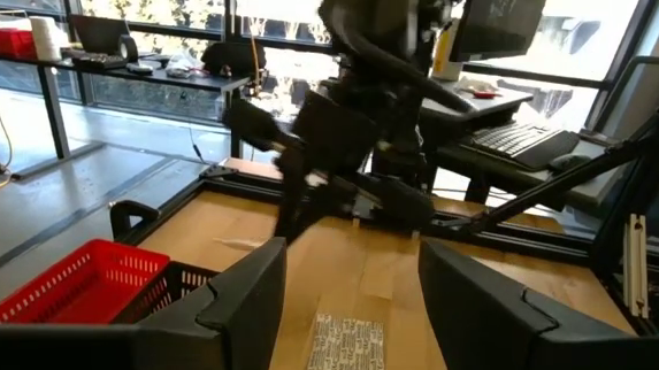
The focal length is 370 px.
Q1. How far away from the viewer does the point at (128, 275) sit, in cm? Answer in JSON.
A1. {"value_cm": 45.9}

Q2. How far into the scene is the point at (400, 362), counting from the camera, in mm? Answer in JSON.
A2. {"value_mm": 418}

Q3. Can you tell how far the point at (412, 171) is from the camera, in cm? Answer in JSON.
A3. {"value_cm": 62.7}

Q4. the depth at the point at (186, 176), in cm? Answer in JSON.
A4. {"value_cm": 255.3}

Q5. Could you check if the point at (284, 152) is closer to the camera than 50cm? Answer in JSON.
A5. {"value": true}

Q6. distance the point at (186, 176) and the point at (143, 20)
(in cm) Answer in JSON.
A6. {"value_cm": 166.4}

